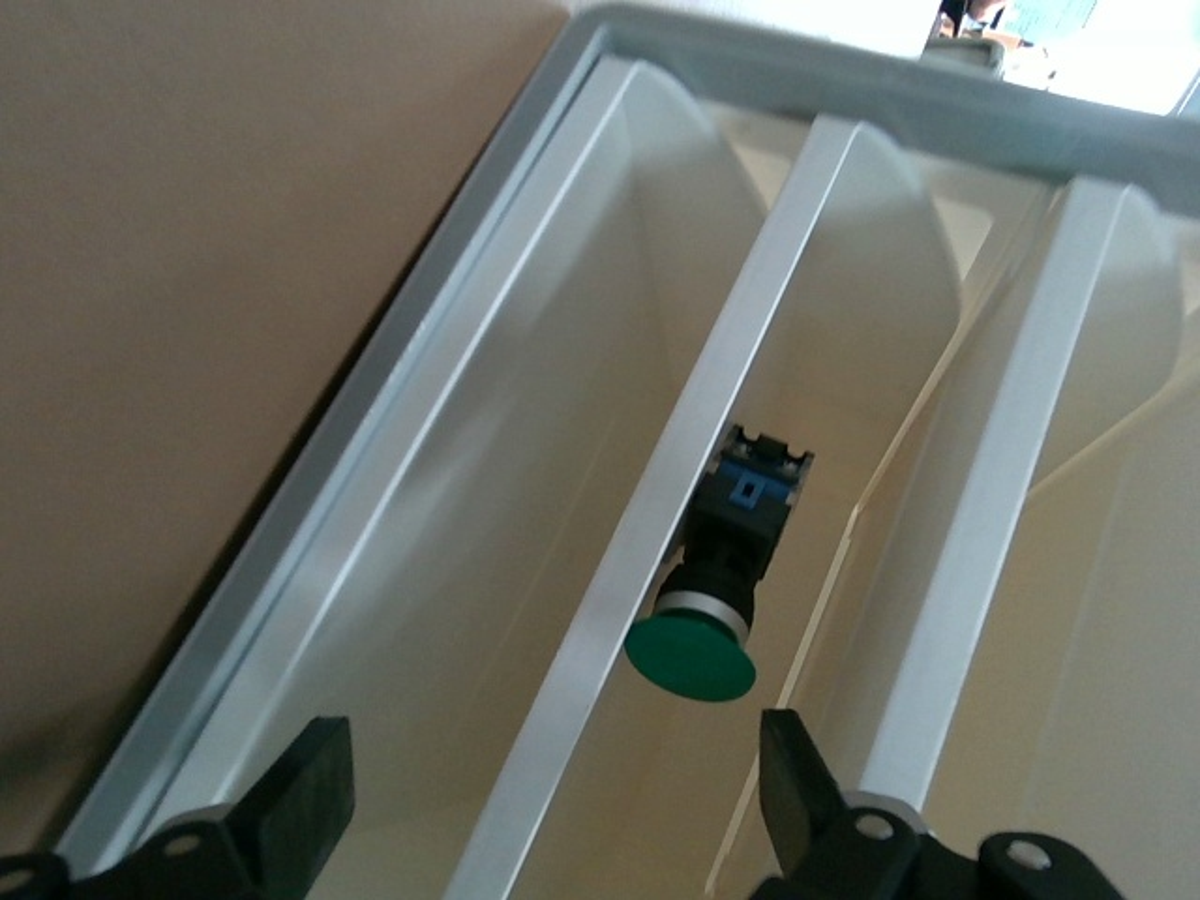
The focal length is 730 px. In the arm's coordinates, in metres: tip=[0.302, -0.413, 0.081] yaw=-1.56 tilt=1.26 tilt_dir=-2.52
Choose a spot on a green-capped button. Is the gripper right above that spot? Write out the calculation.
Green-capped button: at (722, 572)
Spot straight below the gripper: (354, 618)
Offset right in the image ≈ 0.068 m
Offset up in the image ≈ -0.030 m (measured parallel to the ground, though from here the point appears above the landing spot)
Image right, in the arm's axes = (cos(yaw), sin(yaw)) = (cos(-1.56), sin(-1.56)) = (0.011, -1.000)
Image up, in the arm's axes = (-sin(yaw), cos(yaw)) = (1.000, 0.011)
Move = offset right × image right + offset up × image up = 0.068 × (0.011, -1.000) + (-0.030) × (1.000, 0.011) = (-0.029, -0.068) m
New position = tip + move = (0.302, -0.413) + (-0.029, -0.068) = (0.273, -0.481) m
Length of the move = √((-0.029)² + (-0.068)²) = 0.074 m
Lined up (within 0.02 m)? 0.074 ≥ 0.02, so no
